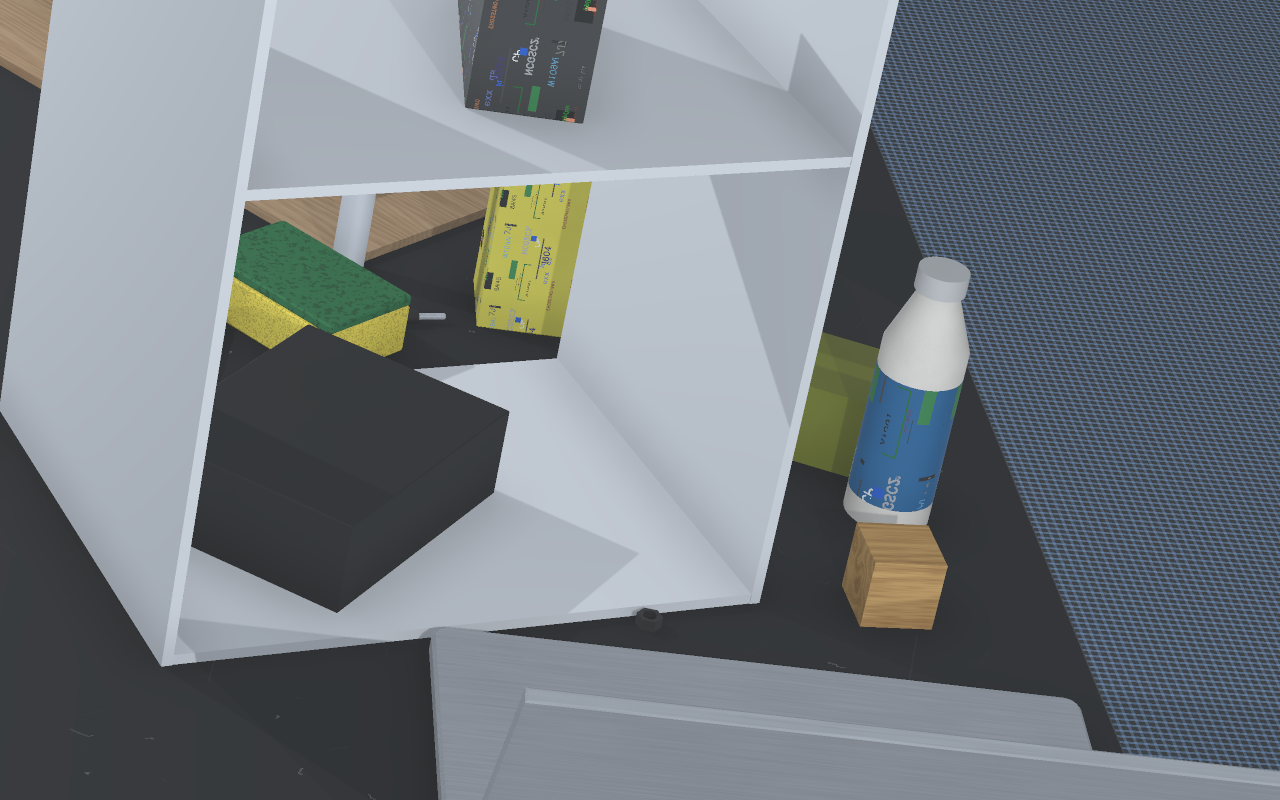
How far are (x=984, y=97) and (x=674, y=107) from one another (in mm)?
2971

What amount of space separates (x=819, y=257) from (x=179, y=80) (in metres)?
0.37

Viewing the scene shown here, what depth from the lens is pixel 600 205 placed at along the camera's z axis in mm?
2645

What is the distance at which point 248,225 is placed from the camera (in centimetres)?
279.8

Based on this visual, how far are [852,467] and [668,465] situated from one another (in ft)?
0.36

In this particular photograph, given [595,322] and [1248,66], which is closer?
[595,322]

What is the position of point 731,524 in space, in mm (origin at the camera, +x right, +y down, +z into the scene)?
(51, 70, 2531)

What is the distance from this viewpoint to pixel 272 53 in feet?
7.75

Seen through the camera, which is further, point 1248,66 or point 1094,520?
point 1248,66

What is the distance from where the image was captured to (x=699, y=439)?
2.56 meters

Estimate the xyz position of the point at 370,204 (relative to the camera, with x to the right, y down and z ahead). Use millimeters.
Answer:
(-163, -119, 2745)

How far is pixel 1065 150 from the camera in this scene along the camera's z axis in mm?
5247

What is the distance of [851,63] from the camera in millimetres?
2377

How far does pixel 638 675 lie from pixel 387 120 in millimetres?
330

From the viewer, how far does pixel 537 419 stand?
264.2cm

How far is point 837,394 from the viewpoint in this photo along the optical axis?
2641mm

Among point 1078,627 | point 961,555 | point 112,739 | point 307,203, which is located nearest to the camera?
point 112,739
